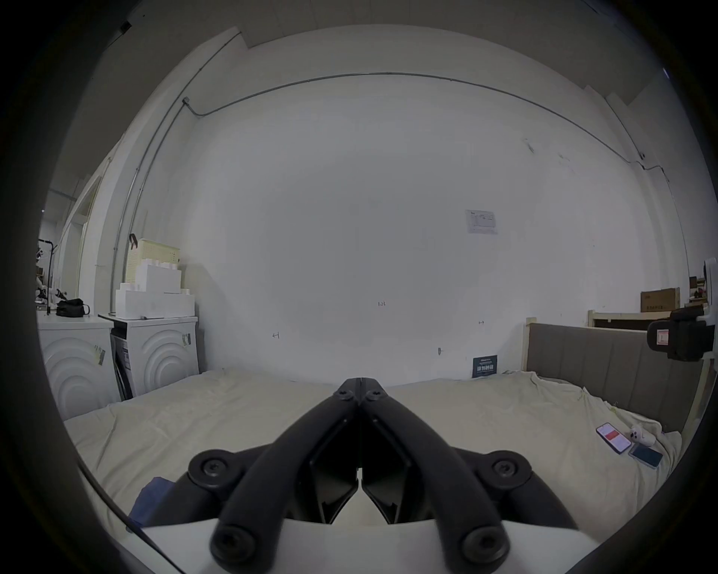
I want to know how far the surface at <359, 105> is from the camera. Give it in metres.
=> About 1.33 m.
I want to know how far the surface at <304, 397> is from the camera. Give it in metres.
=> About 0.90 m.
I want to know how far the surface at <526, 332> is from the camera. Give it in metres.
=> About 1.05 m.
I want to know how far the surface at <231, 278> is from the camera. Give it in metres.
=> About 1.27 m.
I want to know how far the surface at <237, 196> is from the camera. Give it in metres.
=> About 1.32 m.
I want to know how far the surface at <524, 345> is from the camera. Give it in metres.
=> About 1.04 m.
How far is the surface at <208, 259> from me, looking through this camera? Give it in metres.
=> Roughly 1.31 m from the viewpoint.
Estimate, in the real 3D scene, the distance from the surface at <231, 278> to the surface at <208, 259>. Give it in metres.
=> I get 0.29 m.
